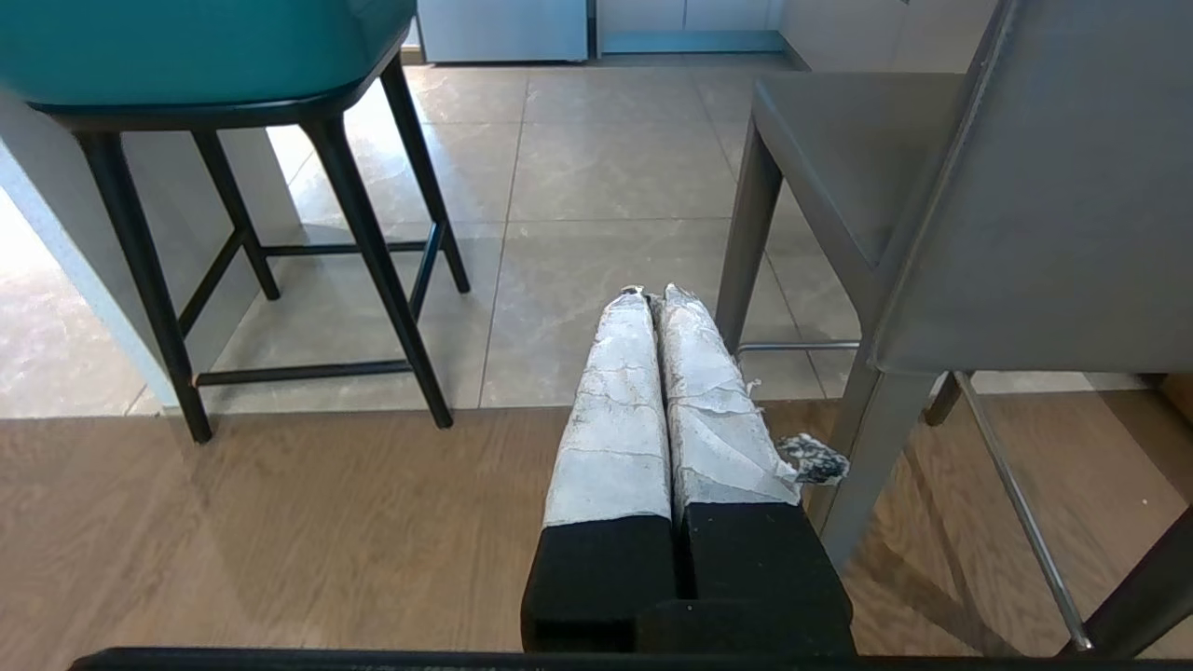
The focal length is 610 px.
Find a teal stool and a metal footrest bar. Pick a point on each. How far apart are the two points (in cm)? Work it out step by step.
Teal stool: at (200, 66), depth ~ 58.7 cm
Metal footrest bar: at (383, 366), depth ~ 91.4 cm
Gap in the image plane ~ 31.4 cm
Depth gap = 91.4 - 58.7 = 32.7 cm
Straight-line distance = sqrt(gap in the image plane**2 + depth gap**2) = sqrt(31.4**2 + 32.7**2) = 45.3 cm
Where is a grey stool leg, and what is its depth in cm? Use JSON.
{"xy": [760, 180], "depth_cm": 68.4}
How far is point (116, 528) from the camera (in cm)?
85.9
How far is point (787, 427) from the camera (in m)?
1.001
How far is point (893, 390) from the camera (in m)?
0.382
